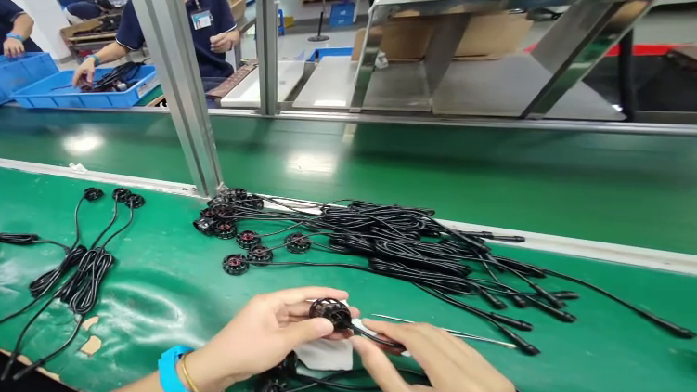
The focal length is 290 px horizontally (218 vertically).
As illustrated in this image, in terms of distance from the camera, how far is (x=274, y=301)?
0.293 metres

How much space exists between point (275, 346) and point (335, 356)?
0.113 m

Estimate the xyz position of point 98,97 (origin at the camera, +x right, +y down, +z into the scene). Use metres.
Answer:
(-0.824, -0.467, 0.767)

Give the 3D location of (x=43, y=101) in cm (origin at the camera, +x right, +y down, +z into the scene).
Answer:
(-110.9, -49.5, 75.2)

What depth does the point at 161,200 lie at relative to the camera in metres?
0.502

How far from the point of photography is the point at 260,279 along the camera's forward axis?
41.4 centimetres

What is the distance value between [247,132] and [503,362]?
0.721 m

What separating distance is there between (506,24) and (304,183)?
957 millimetres

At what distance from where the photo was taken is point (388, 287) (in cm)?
45.2

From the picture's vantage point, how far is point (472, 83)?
1100 millimetres

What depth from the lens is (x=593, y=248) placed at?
0.593m

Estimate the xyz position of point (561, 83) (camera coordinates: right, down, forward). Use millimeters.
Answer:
(393, -306, 820)

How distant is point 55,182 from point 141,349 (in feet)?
1.777

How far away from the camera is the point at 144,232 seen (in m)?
0.430

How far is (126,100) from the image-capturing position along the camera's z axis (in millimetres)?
792

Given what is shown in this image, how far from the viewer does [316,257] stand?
46.4 cm
